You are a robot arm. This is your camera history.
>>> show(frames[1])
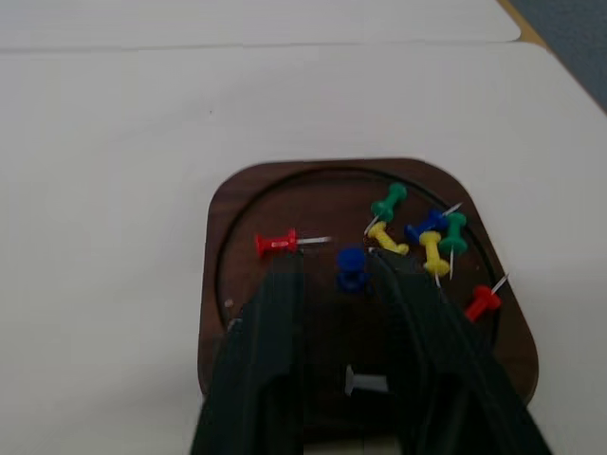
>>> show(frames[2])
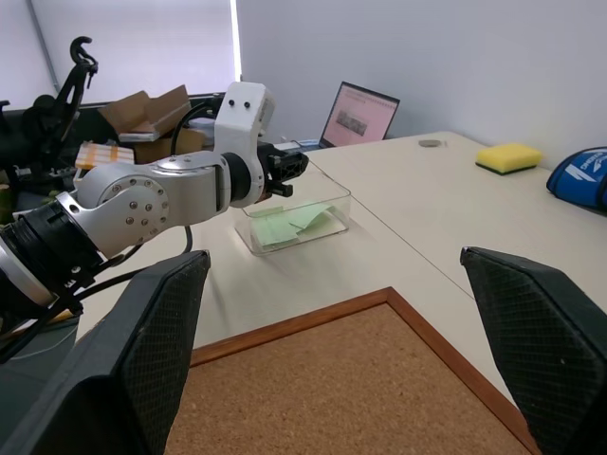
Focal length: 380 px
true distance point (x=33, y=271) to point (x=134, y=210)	7.4 centimetres
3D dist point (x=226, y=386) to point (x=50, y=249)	15.9 centimetres
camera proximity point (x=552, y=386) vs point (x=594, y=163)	point (x=552, y=386)
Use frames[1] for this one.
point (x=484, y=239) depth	13.8 centimetres
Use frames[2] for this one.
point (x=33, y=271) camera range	24.3 centimetres
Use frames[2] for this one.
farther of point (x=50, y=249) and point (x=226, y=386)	point (x=226, y=386)
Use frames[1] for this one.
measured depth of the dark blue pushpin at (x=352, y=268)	11.3 centimetres
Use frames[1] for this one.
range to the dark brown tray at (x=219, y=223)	13.1 centimetres
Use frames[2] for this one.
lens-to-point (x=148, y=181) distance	27.4 centimetres
